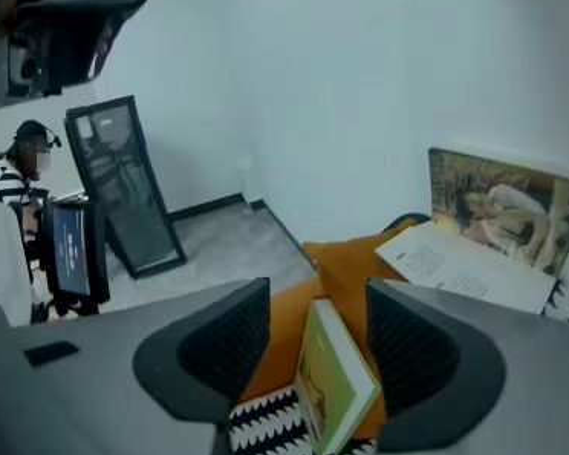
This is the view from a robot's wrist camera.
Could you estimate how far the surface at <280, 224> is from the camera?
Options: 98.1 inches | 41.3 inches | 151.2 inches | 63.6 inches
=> 63.6 inches
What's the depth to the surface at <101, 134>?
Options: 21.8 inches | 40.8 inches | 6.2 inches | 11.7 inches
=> 40.8 inches
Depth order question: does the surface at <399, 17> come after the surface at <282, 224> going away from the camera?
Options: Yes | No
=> No
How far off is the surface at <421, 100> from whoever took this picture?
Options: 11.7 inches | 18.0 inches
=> 11.7 inches
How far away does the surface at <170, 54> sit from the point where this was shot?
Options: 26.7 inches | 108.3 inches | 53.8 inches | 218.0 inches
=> 53.8 inches
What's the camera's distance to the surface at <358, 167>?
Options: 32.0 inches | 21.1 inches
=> 21.1 inches
